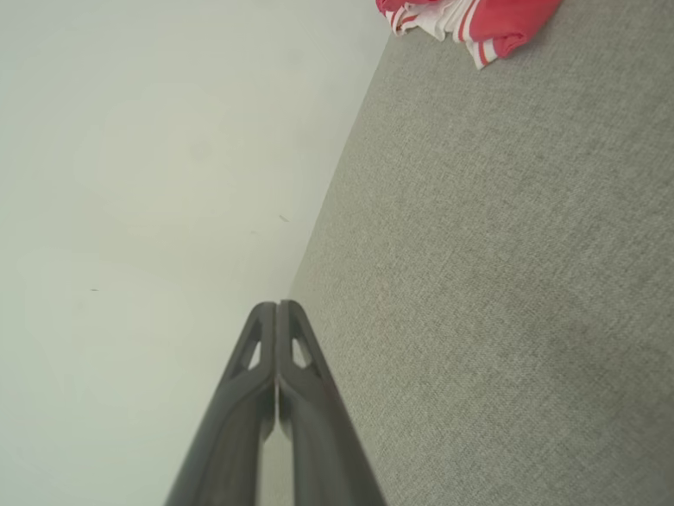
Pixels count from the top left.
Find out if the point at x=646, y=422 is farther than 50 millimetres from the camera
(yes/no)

yes

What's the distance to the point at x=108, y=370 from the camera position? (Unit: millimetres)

637

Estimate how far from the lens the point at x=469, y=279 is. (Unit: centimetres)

20.8

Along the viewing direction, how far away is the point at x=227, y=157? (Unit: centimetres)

56.7

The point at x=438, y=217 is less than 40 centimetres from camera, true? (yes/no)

yes

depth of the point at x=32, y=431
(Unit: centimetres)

61.1

